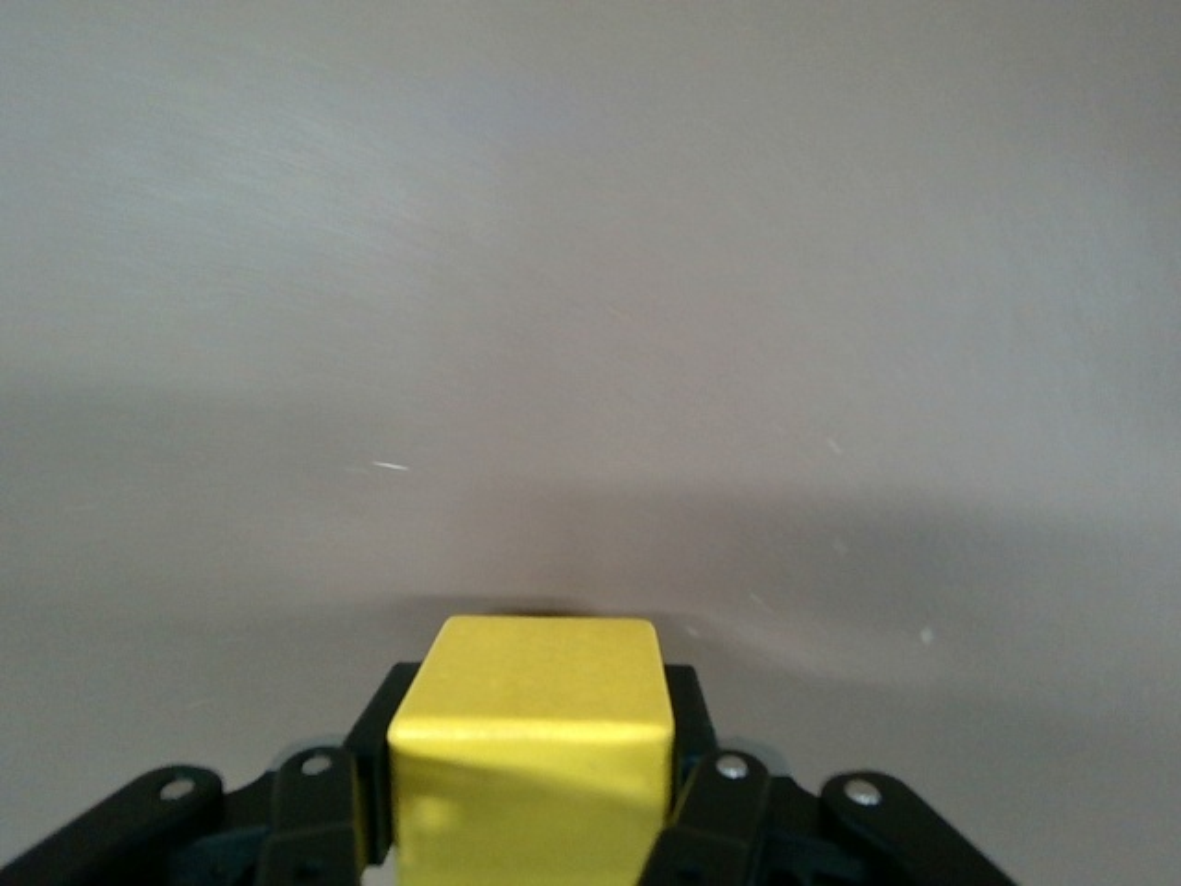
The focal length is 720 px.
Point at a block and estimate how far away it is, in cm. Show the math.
Location: (530, 730)
Opposite edges: (390, 751), (670, 751)
Size in the image = 670 - 390 = 280 px
Real size ≈ 4.8 cm
Depth = focal length · real size / size in the image = 720 · 4.8 / 280 = 12.3 cm
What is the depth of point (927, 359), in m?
0.183
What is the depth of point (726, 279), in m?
0.181
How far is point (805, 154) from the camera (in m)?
0.177
